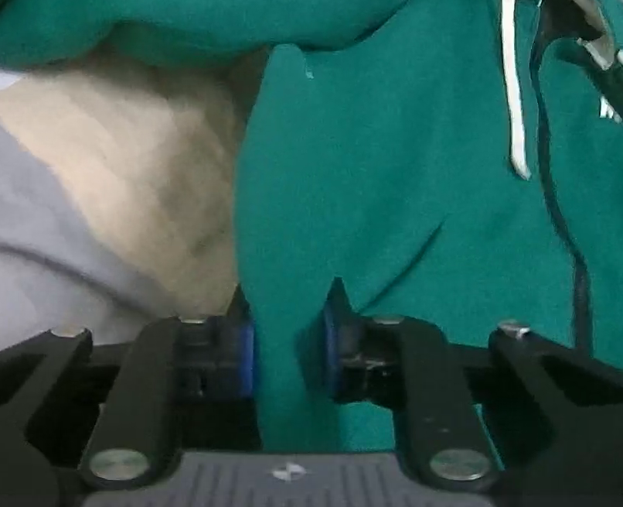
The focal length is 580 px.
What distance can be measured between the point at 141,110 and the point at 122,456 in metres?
0.251

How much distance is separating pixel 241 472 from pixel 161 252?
20.2cm

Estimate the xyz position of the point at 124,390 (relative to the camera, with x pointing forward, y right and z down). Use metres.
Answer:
(0.081, -0.027, 0.021)

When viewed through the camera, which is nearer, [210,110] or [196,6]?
[196,6]

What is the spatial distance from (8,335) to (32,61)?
0.473 feet

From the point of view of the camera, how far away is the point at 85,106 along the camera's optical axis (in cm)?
27.1

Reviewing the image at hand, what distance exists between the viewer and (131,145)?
0.274 m

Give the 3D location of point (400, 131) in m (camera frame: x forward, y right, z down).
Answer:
(0.326, 0.051, -0.069)

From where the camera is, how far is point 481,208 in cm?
35.1

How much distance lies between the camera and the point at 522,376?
86 mm

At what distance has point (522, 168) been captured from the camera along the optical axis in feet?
1.271

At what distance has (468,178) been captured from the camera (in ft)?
1.169

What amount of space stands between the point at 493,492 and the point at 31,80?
28.6 cm

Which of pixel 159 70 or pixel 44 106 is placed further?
pixel 159 70

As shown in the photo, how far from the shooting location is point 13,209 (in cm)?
22.6

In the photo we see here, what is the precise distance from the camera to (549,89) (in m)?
0.471

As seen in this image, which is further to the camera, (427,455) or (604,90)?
(604,90)
